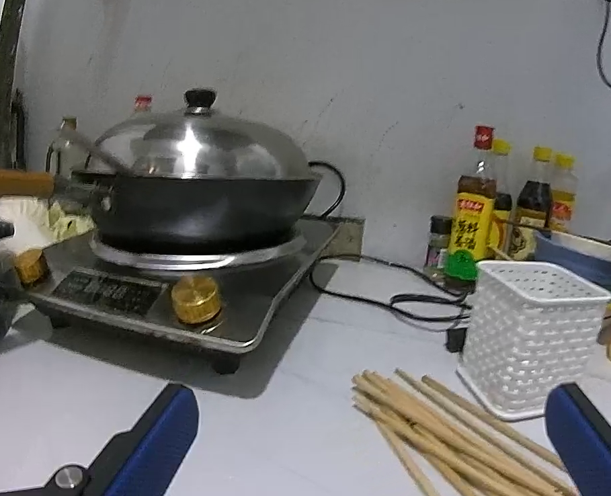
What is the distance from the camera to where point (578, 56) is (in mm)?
591

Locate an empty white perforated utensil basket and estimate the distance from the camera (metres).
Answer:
[533,333], 0.278 metres

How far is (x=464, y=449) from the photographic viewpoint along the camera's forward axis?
266 millimetres

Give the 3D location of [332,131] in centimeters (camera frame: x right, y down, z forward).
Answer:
(4.5, -21.2, 73.1)

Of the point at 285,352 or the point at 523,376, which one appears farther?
the point at 285,352

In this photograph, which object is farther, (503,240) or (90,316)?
(503,240)

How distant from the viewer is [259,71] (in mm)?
732

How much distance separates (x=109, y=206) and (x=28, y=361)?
18.7 cm

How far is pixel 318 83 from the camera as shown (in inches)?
28.18

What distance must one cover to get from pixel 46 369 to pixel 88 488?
0.36m

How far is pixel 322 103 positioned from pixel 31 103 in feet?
2.54

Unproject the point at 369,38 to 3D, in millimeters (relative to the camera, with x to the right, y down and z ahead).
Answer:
(104, -382, 676)

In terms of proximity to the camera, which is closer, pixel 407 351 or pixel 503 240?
pixel 407 351

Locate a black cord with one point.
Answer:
[402, 306]

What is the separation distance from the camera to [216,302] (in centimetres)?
32.6

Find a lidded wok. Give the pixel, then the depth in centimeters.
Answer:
(204, 192), 38.0 centimeters

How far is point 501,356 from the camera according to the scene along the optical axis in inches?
12.04

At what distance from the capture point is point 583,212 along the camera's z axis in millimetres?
656

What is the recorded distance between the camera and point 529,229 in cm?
61.1

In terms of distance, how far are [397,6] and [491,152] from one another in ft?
1.06
